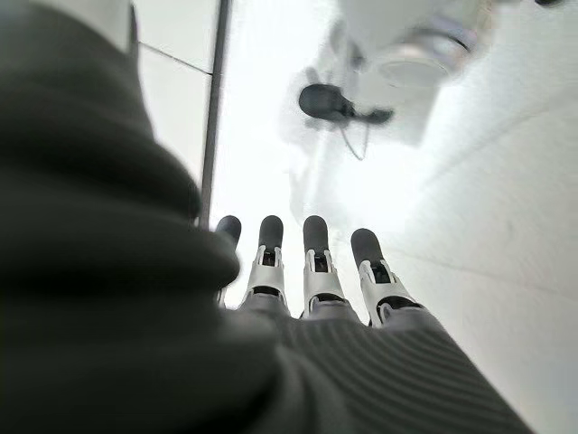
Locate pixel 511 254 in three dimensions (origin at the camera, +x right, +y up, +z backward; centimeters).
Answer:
(46.2, -6.6, -49.9)

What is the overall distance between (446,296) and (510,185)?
23.9 cm

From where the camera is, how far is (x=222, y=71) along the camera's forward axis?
49.3 centimetres

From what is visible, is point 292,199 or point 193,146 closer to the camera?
point 193,146

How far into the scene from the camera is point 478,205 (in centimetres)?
49.8

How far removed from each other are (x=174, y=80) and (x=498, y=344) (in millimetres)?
775

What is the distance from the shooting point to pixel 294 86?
0.536 metres

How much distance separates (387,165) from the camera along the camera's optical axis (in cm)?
52.6

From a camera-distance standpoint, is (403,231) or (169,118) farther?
(403,231)

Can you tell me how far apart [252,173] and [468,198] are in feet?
1.390

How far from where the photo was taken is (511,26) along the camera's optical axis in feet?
1.389

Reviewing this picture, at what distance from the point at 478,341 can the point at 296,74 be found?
659 mm

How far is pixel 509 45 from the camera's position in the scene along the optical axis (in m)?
0.430

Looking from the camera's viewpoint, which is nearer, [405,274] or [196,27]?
[196,27]

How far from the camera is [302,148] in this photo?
56.1cm

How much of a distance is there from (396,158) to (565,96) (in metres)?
0.273

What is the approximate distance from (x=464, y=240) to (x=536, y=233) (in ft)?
0.371

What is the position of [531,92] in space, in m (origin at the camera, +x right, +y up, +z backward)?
(0.443, 0.211, -0.435)

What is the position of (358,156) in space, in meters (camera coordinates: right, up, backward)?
(0.187, 0.125, -0.537)

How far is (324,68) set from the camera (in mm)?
517

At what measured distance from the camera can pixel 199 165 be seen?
489mm
